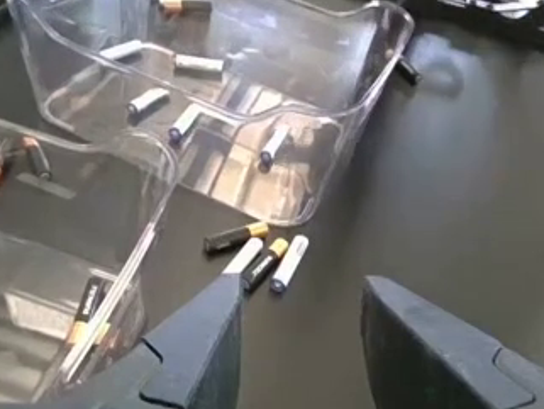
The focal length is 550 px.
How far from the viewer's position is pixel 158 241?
1.163 ft

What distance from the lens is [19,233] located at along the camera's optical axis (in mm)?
338

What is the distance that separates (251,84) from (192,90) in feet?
0.19

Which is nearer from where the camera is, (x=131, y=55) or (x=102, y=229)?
(x=102, y=229)

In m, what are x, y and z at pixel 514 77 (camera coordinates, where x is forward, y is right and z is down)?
(0.600, 0.261, -0.137)

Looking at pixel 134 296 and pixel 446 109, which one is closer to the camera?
pixel 134 296

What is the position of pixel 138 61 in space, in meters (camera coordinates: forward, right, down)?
(0.491, -0.121, -0.128)

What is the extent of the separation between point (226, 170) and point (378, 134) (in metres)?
0.16

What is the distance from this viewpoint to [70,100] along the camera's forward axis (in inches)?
16.06

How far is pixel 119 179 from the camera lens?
38.6cm

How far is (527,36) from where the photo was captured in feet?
2.19

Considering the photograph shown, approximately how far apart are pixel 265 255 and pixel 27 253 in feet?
0.48

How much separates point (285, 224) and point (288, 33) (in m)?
0.28

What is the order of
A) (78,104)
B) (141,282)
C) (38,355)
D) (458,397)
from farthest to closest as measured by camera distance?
(78,104) → (141,282) → (38,355) → (458,397)

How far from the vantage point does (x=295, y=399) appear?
29.4cm

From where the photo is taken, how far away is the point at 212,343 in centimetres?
7.4

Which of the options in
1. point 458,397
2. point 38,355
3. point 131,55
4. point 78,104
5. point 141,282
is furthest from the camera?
point 131,55

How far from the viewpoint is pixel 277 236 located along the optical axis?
37.5 cm

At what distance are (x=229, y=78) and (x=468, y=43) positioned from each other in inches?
12.19

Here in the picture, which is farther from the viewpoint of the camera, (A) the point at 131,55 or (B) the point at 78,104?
(A) the point at 131,55

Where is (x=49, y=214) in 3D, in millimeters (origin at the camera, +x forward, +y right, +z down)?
(352, -145, 7)

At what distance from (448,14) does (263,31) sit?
0.820ft

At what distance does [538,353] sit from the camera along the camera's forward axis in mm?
345
